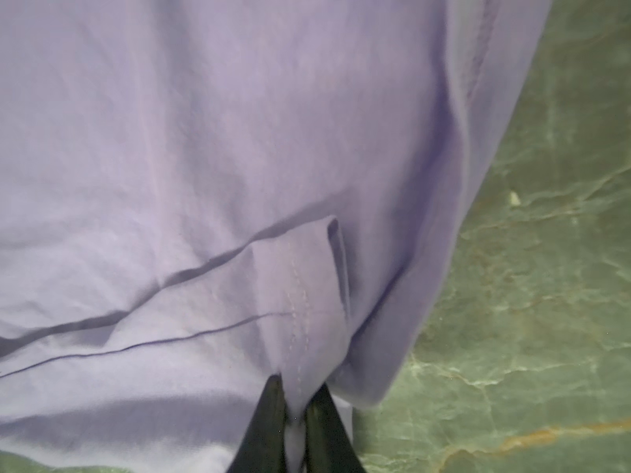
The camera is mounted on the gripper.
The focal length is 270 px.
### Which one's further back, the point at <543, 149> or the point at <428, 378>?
Comparing the point at <543, 149> with the point at <428, 378>, the object at greater depth is the point at <428, 378>.

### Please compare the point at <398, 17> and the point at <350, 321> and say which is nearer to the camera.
Of the point at <398, 17> and the point at <350, 321>, the one in front from the camera's view is the point at <398, 17>.

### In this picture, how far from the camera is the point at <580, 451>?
The scene depth at the point at <580, 451> is 117 millimeters.

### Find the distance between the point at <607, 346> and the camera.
Along the camera's viewing axis, the point at <607, 346> is 107 millimeters out.

